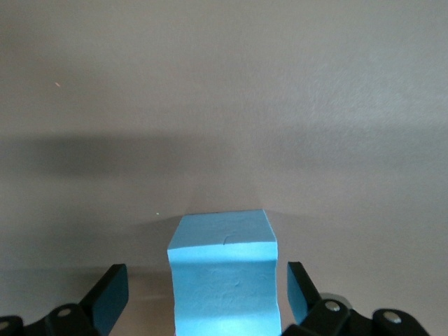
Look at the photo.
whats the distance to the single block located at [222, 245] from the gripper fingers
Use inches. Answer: 1.3
